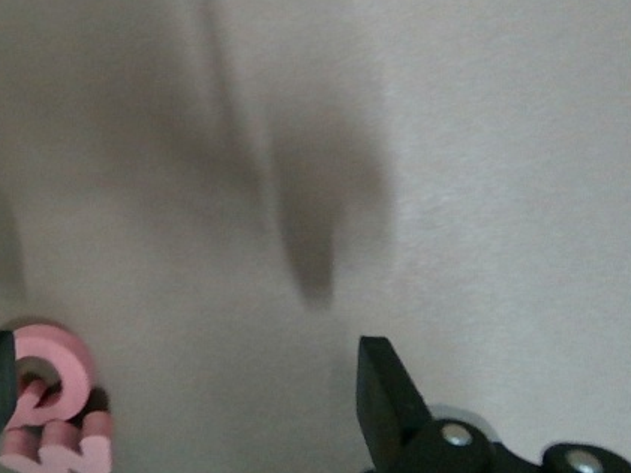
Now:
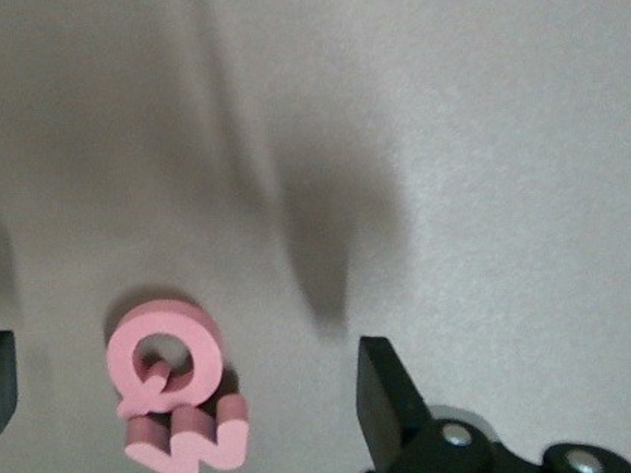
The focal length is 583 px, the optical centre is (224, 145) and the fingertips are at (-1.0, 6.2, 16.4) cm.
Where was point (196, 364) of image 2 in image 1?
[65, 385]
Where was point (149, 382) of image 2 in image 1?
[23, 398]
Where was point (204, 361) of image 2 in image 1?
[75, 383]
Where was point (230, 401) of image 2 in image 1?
[94, 418]
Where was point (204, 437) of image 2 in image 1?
[70, 450]
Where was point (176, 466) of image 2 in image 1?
out of view
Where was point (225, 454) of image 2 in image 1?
[92, 464]
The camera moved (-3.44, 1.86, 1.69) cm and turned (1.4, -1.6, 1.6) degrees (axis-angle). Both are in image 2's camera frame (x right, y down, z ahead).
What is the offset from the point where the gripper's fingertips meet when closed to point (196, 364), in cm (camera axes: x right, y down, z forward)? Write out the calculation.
Same point in image 1: (65, 385)
Lens distortion: small
Corrected for the turn = (65, 385) rotated by (-1.4, 1.6, -1.6) degrees = (88, 404)
Disparity in x = 88 − 196 = -108 px
Pixels from centre = 88 − 224 = -136 px
Depth = (focal length × move right − pixels from centre × move ahead) ÷ disparity = (583 × (-3.44) − (-136) × 1.69) ÷ (-108) = (-2005.52 − (-229.84)) ÷ (-108) = -1775.68 ÷ (-108) = 16.4 cm
Right of the camera = (x − centre x) × depth ÷ focal length = (196 − 224) × 16.4 ÷ 583 = -0.8 cm
Down from the camera = (y − centre y) × depth ÷ focal length = (364 − 145) × 16.4 ÷ 583 = 6.2 cm
From the fingertips = (right, down, depth) − fingertips = (-0.8, 6.2, 16.4) − (-1.0, 6.2, 16.4) = (0.2, 0.0, 0.0) cm
Would closing now pinch that exact spot? yes
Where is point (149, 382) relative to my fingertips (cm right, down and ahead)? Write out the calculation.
Same point in image 1: (23, 398)
Lens distortion: small
Corrected for the turn = (23, 398) rotated by (-1.4, 1.6, -1.6) degrees = (46, 418)
Disparity in x = 46 − 149 = -103 px
Pixels from centre = 46 − 224 = -178 px
Depth = (focal length × move right − pixels from centre × move ahead) ÷ disparity = (583 × (-3.44) − (-178) × 1.69) ÷ (-103) = (-2005.52 − (-300.82)) ÷ (-103) = -1704.7 ÷ (-103) = 16.6 cm
Right of the camera = (x − centre x) × depth ÷ focal length = (149 − 224) × 16.6 ÷ 583 = -2.1 cm
Down from the camera = (y − centre y) × depth ÷ focal length = (382 − 145) × 16.6 ÷ 583 = 6.7 cm
From the fingertips = (right, down, depth) − fingertips = (-2.1, 6.7, 16.6) − (-1.0, 6.2, 16.4) = (-1.1, 0.5, 0.2) cm
Would closing now pinch that exact spot? yes
